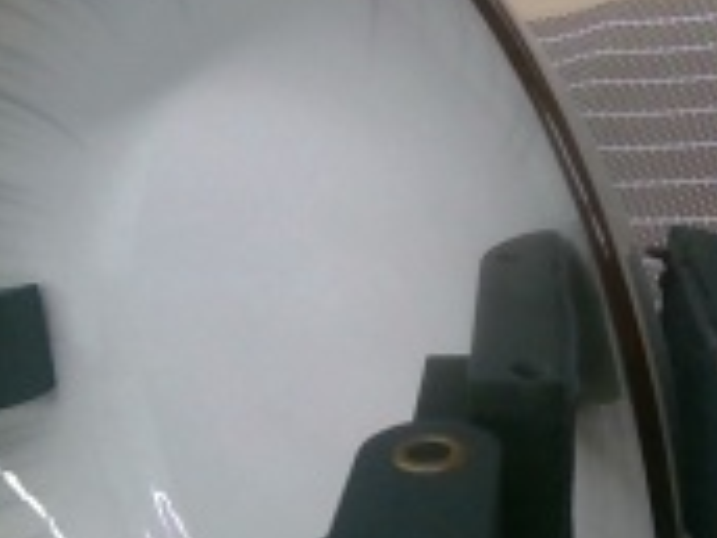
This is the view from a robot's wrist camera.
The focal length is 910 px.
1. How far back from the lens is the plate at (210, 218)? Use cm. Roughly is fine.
19
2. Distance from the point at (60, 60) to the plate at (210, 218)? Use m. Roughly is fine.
0.04
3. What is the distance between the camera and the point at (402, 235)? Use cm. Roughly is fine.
15
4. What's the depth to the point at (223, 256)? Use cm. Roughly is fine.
19
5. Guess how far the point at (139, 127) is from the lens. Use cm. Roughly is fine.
19
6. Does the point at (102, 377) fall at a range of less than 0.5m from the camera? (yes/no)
yes
